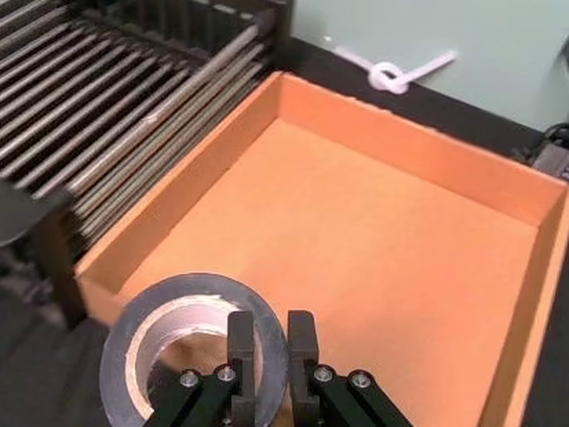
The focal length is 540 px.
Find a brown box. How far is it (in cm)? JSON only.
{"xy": [420, 243], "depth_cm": 32.4}
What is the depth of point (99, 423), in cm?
24.7
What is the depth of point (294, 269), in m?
0.309
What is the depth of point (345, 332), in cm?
28.1
